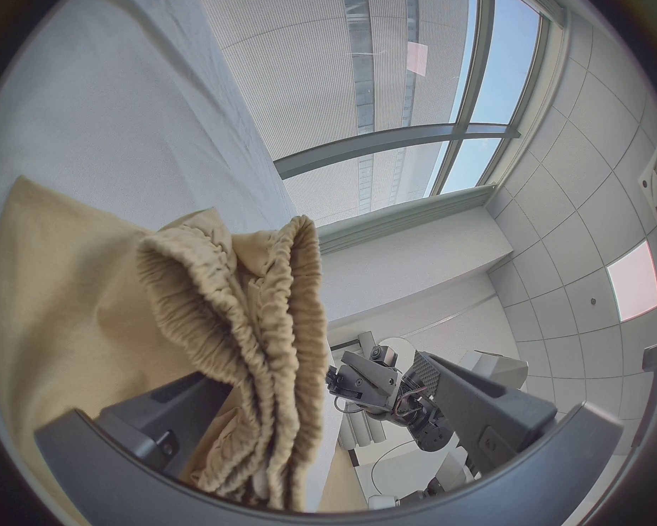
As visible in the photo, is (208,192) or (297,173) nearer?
(208,192)

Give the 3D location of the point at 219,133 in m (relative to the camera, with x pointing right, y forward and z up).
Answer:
(-0.258, 0.340, 0.310)

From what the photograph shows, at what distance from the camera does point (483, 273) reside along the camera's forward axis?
8.322 ft

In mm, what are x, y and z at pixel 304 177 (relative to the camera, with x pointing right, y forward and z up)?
(-185, 1328, 654)

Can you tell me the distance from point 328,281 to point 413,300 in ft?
4.002

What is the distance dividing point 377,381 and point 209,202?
34.3 centimetres

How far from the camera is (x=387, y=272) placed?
2017 mm

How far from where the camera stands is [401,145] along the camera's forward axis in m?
1.222

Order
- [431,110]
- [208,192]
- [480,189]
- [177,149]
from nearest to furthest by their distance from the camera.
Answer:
[177,149] → [208,192] → [431,110] → [480,189]

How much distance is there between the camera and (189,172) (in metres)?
0.216

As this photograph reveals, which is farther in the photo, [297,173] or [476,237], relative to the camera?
[476,237]

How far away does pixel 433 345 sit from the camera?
7.495 ft

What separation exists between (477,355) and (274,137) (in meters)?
1.436

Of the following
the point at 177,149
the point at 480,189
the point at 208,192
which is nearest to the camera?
the point at 177,149

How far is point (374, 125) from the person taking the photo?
1170 mm

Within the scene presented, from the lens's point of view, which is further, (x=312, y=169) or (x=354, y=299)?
(x=354, y=299)

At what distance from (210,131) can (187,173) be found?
17.4 cm

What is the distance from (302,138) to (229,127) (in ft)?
2.886

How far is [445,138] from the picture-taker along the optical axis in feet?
3.945

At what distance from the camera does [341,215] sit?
1.863 metres

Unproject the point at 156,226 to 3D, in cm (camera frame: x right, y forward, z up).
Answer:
(-18.1, 14.6, 4.0)

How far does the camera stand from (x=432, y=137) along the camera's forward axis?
118.2cm

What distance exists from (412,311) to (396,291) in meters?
0.822
